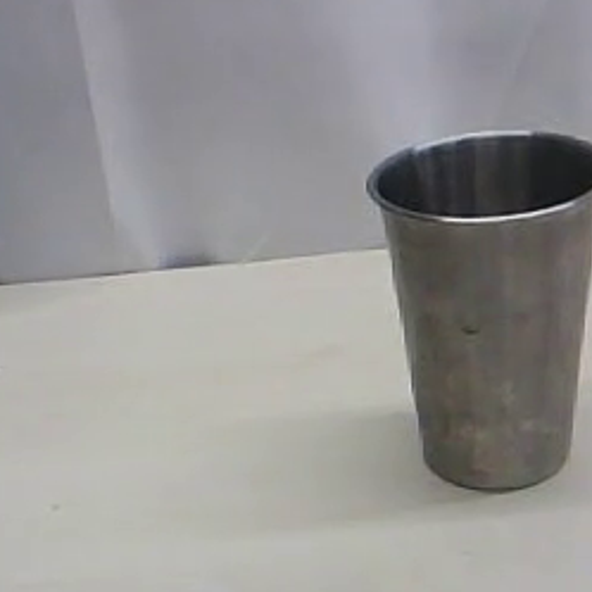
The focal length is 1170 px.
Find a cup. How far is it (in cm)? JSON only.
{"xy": [493, 312], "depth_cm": 42.1}
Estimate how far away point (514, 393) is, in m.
0.444
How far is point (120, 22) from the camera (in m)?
0.632
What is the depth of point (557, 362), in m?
0.446
